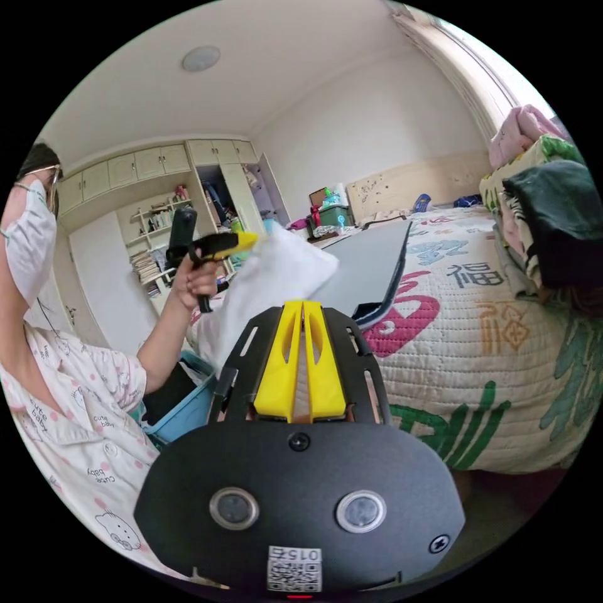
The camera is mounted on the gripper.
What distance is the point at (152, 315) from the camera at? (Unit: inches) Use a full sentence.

The point at (152, 315) appears at a camera distance of 187.0 inches.

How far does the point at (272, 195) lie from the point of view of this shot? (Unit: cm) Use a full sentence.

The camera sees the point at (272, 195) at a depth of 667.3 centimeters.

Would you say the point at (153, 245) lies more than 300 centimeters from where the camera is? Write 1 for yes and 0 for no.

1

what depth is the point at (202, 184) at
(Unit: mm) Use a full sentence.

Along the camera's viewing axis, the point at (202, 184) is 5145 millimeters out.

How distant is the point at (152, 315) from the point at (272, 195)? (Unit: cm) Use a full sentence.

The 3D distance between the point at (272, 195) and the point at (152, 315) comes to 665.4 centimeters.

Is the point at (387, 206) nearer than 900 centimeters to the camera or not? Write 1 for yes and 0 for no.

1

